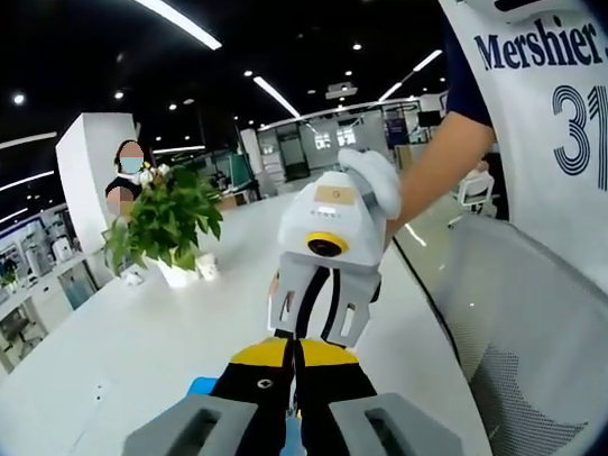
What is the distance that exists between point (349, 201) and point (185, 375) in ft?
1.251

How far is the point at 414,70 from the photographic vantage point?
3.974m

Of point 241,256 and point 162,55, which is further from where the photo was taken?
point 162,55

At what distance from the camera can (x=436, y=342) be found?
0.274m

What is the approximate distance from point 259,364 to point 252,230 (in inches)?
39.79

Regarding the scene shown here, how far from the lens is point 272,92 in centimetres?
426.2

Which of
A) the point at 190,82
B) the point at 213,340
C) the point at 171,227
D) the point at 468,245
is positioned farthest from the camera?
the point at 190,82

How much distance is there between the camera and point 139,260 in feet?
1.872

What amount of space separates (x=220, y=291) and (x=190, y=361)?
249mm

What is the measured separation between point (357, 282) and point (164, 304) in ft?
1.941

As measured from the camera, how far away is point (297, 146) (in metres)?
5.250

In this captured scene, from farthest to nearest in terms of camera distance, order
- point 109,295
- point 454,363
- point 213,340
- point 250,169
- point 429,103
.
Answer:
point 429,103, point 250,169, point 109,295, point 213,340, point 454,363

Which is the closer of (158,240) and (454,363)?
(454,363)

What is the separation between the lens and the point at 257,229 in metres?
1.068

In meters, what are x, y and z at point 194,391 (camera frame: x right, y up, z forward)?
(-0.135, -0.206, 0.222)

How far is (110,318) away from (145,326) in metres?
0.203

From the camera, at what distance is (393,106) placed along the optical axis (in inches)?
200.30

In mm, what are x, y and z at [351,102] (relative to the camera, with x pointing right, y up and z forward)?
(1170, 2995, 5046)

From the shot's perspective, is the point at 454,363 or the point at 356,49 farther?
the point at 356,49

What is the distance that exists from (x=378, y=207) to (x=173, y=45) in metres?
3.246

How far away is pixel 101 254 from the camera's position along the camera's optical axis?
2.232 meters

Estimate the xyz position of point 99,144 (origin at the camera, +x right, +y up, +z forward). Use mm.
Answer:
(-2777, 1179, 2180)

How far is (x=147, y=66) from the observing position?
6.711 ft
